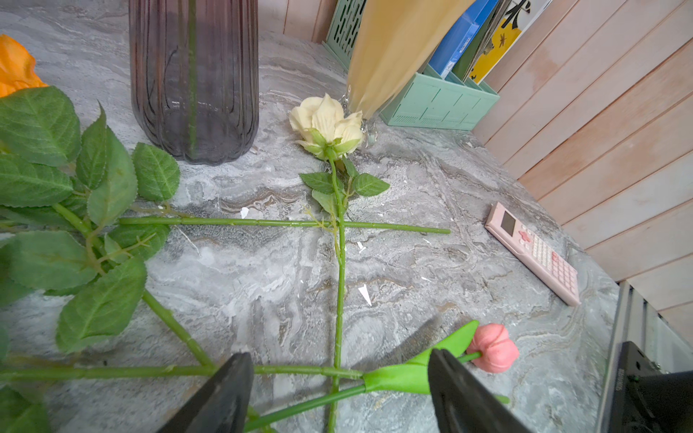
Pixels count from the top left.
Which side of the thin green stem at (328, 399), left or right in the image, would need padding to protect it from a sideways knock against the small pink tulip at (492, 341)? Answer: Right.
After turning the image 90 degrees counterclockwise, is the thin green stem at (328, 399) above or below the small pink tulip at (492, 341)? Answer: Below.
